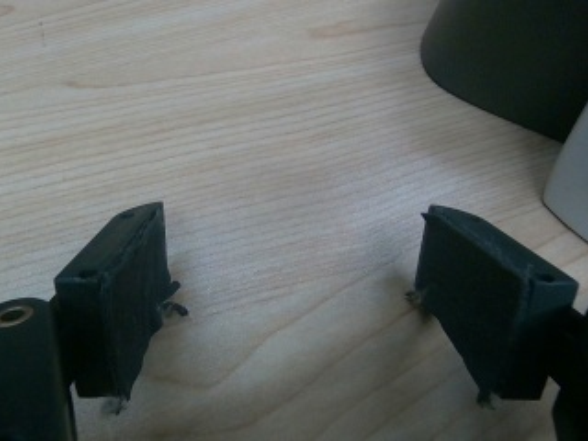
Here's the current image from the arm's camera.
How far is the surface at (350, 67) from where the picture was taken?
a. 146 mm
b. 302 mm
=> a
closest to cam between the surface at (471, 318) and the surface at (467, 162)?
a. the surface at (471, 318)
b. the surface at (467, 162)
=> a
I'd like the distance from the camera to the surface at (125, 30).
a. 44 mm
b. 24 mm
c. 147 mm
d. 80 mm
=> c
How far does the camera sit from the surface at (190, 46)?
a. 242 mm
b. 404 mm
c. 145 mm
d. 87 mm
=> c
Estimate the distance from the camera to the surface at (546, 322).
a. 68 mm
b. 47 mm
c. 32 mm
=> a
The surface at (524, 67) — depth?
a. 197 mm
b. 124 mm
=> b
